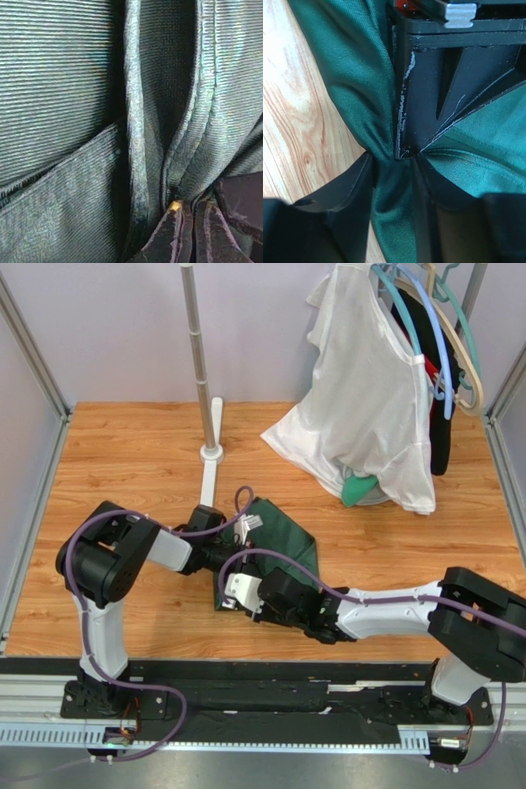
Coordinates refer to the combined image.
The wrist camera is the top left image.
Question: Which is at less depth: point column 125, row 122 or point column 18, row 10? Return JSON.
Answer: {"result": "point column 18, row 10"}

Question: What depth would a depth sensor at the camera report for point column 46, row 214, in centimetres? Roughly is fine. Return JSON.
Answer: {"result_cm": 12}

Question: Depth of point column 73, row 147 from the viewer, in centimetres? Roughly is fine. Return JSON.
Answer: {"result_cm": 13}

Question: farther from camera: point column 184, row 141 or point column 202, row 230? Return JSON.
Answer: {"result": "point column 184, row 141"}

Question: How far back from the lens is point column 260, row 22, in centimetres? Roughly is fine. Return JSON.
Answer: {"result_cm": 16}

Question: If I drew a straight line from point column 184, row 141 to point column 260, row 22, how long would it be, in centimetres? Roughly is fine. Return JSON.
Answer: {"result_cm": 4}

